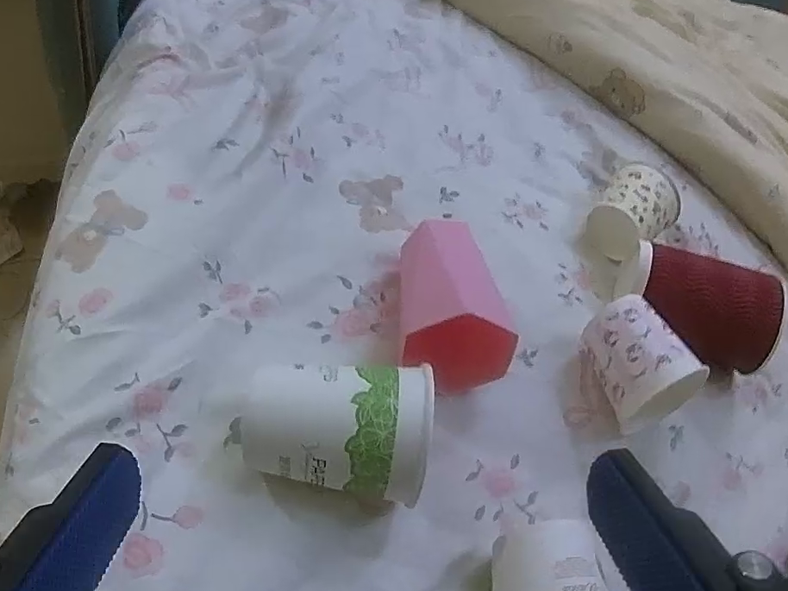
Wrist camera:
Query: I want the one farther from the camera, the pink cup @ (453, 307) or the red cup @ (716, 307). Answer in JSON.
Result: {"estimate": "red cup"}
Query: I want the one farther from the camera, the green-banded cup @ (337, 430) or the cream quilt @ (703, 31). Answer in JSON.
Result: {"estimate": "cream quilt"}
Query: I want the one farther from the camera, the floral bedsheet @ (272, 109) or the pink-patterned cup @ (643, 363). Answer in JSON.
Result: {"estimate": "floral bedsheet"}
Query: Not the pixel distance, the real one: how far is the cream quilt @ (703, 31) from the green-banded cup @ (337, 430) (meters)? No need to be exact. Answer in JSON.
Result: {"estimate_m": 0.92}
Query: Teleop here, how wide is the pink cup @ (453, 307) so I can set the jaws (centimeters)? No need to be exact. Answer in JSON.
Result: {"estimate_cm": 6}
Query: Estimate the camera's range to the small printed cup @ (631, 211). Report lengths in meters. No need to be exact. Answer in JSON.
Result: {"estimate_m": 0.38}
